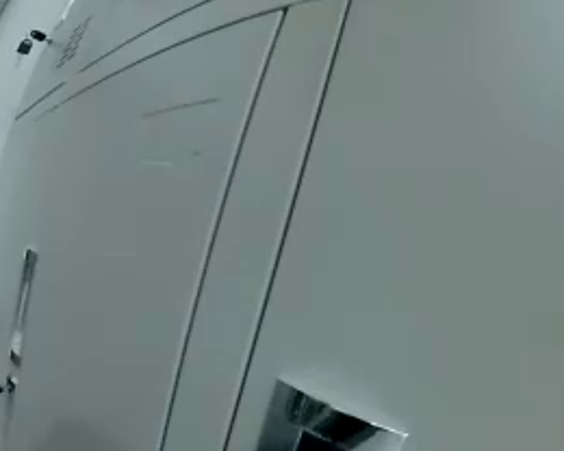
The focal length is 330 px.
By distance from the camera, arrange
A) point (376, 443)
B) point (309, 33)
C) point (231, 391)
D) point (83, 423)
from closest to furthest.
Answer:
1. point (376, 443)
2. point (231, 391)
3. point (309, 33)
4. point (83, 423)

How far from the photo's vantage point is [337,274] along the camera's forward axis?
9.6cm

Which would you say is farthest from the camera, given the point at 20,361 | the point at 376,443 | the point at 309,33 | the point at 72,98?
the point at 72,98

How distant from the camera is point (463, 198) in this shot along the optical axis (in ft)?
0.272

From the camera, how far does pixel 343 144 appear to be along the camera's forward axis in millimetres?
108

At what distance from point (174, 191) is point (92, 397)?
0.124m

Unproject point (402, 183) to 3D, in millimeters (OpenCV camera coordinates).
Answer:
(34, -13, 93)

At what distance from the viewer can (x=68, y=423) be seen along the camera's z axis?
0.162m

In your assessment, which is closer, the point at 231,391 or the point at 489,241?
the point at 489,241

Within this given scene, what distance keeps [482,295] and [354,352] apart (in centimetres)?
3.7

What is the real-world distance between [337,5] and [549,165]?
10.2 centimetres

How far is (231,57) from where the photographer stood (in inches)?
6.12

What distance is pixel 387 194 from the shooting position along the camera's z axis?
95mm

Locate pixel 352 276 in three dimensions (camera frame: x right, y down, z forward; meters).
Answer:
(0.020, 0.014, 0.093)

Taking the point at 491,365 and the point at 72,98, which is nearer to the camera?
the point at 491,365

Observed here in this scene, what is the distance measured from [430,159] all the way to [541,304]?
4.8cm

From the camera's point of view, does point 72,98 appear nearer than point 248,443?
No

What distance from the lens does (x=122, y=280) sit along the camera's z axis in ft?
0.514

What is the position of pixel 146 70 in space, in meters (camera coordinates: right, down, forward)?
(-0.086, -0.104, 0.204)

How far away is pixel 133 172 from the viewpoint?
0.580 feet

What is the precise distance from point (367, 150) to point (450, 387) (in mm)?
72

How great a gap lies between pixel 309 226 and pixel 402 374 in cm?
5.3

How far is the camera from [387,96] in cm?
10.4
